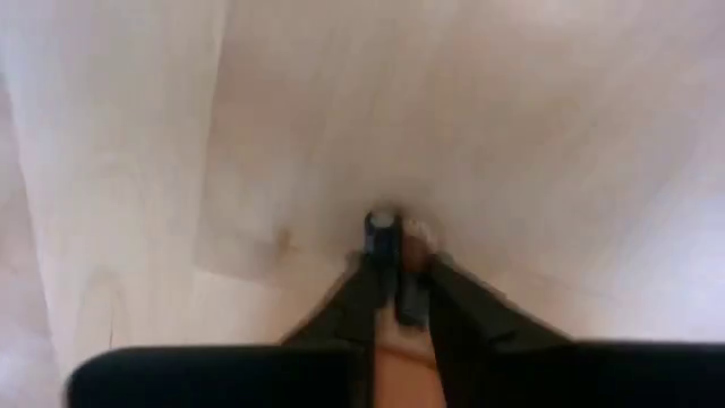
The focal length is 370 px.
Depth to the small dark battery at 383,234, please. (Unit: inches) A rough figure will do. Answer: About 4 inches
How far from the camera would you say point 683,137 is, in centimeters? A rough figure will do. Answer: About 9 centimeters
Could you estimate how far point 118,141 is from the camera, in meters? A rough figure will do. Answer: About 0.09 meters
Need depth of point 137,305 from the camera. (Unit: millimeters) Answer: About 117 millimeters
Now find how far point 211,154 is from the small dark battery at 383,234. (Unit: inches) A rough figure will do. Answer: About 2 inches
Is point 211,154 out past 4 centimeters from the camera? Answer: Yes
